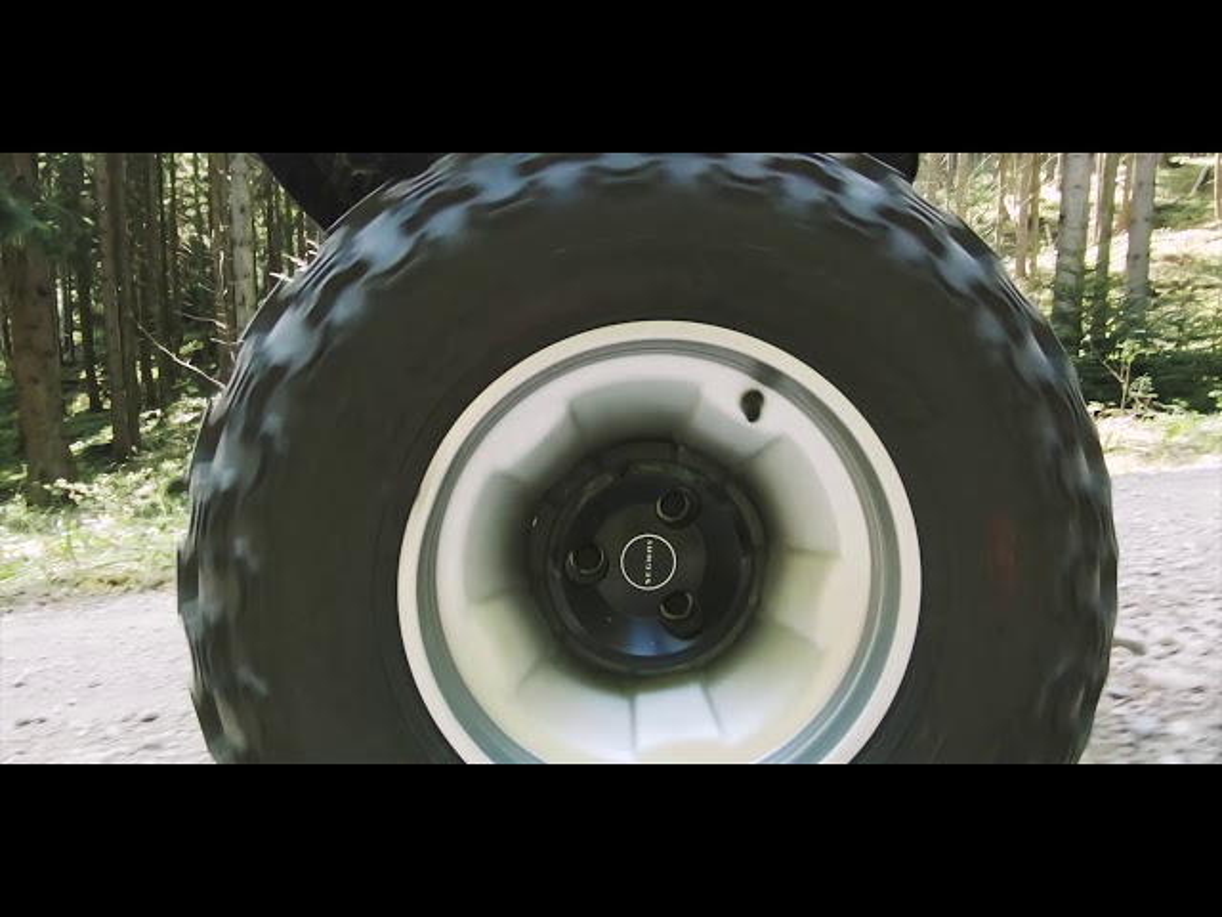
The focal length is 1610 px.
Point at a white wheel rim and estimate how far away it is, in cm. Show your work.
Position in the image: (808, 575)
Opposite edges: (400, 568), (919, 553)
Size in the image = sqrt((919 - 400)**2 + (568 - 553)**2) = 519 px
Real size ~ 28.6 cm
Distance from the camera = focal length * real size / size in the image = 1610 * 28.6 / 519 = 88.7 cm
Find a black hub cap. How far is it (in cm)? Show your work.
Position in the image: (648, 560)
Opposite edges: (531, 566), (762, 554)
Size in the image = sqrt((762 - 531)**2 + (566 - 554)**2) = 231 px
Real size ~ 13.2 cm
Distance from the camera = focal length * real size / size in the image = 1610 * 13.2 / 231 = 92.0 cm
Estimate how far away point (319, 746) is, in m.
0.853
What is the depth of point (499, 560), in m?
0.902
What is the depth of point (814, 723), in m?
0.880
